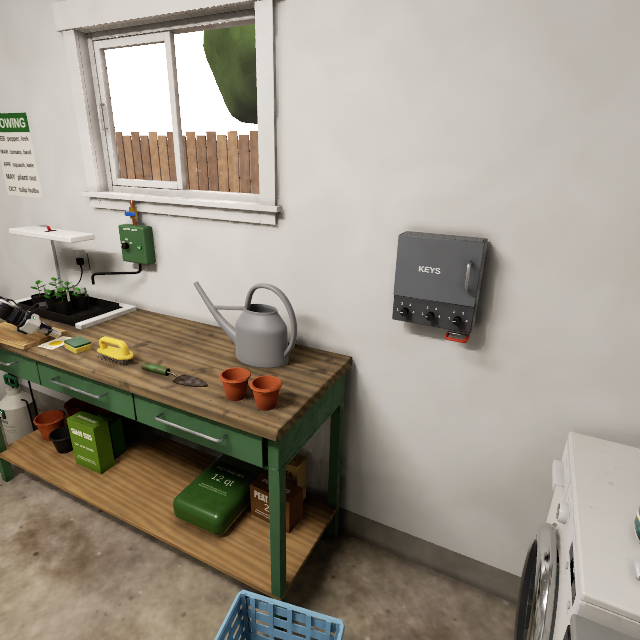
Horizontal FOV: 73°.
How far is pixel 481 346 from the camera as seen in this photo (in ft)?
4.743

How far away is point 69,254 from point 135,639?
5.855 feet

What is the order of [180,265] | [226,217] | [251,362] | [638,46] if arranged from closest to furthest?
[638,46], [251,362], [226,217], [180,265]

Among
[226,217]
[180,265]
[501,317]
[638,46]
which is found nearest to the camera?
[638,46]

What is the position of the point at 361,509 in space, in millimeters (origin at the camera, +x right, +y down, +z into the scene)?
(183, 836, 1904)

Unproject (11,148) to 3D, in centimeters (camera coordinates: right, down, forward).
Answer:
(-158.7, -88.2, 222.0)

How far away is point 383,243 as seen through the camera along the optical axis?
1.489 m

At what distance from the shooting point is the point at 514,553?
1629 mm

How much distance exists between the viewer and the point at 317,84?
1.425 m

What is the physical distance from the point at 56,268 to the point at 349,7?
6.231ft

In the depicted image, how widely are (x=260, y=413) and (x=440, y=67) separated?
45.00 inches

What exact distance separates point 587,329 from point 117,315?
1899 millimetres

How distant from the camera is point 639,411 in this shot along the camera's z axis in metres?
1.292

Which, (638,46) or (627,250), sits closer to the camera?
(638,46)

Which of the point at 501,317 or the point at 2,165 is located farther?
the point at 2,165

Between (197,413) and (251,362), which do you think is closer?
(197,413)

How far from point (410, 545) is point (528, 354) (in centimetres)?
100.5

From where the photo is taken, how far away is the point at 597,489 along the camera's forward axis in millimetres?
1092

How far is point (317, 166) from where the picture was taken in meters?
1.511

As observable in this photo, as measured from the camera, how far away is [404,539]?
1844 mm

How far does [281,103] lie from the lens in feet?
4.922

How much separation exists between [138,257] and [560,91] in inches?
67.25

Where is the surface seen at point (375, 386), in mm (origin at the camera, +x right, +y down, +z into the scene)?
(216, 259, 1679)
